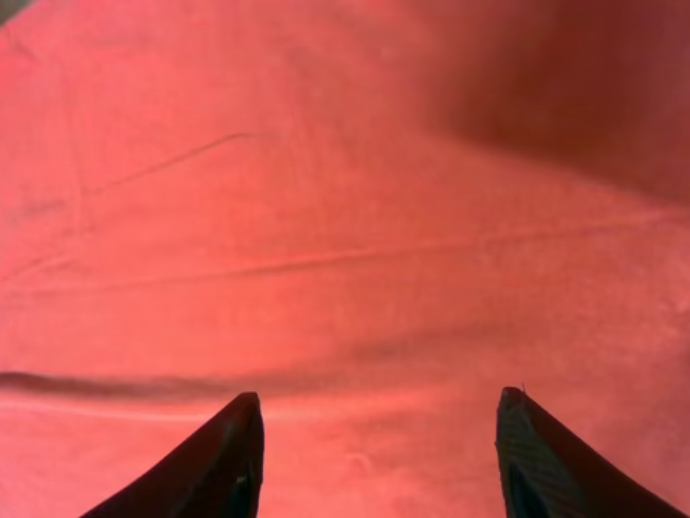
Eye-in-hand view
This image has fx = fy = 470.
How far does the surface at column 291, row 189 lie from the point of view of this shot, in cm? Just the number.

21.4

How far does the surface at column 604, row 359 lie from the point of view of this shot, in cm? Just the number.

15.9

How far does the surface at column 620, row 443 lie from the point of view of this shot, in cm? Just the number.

16.0

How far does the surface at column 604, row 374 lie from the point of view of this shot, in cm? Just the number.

15.9

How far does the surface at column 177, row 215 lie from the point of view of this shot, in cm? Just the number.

25.1

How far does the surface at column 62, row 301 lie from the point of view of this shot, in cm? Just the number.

31.1

